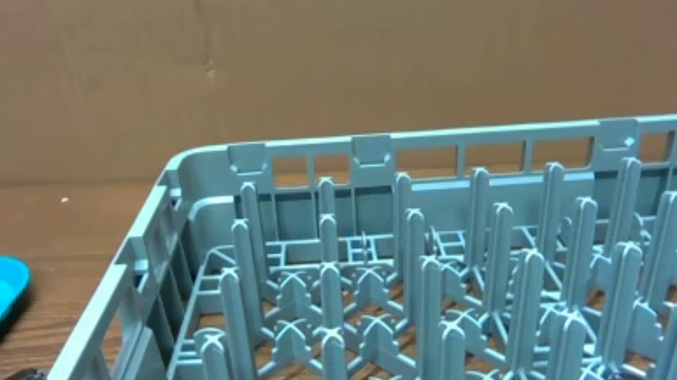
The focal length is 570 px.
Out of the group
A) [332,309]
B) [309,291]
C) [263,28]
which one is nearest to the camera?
[332,309]

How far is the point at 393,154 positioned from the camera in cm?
44.0

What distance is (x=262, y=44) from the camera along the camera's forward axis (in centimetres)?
58.0

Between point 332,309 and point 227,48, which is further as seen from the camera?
point 227,48

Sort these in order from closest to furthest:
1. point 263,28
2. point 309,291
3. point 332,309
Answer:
1. point 332,309
2. point 309,291
3. point 263,28

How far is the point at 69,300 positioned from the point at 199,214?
12.5 centimetres

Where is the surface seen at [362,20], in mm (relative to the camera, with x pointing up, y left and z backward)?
(170, -23, -571)

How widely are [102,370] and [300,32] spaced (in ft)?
1.342

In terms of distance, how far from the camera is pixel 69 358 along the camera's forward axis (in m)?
0.228

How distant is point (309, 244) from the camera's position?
45.7 centimetres

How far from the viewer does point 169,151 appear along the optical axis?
631 mm

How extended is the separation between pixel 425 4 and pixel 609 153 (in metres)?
0.247

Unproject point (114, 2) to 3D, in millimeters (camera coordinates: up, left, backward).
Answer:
(187, 223, -560)

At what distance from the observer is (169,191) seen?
0.378 metres

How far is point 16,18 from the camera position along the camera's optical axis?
566mm

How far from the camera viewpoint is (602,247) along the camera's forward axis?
419mm

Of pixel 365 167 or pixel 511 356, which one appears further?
pixel 365 167

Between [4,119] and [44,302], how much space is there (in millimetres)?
276

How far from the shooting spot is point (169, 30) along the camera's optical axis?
572 millimetres

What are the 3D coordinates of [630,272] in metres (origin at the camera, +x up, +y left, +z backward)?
(-0.045, -0.158, -0.311)

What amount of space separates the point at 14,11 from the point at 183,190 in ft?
1.037

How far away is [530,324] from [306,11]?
380 millimetres
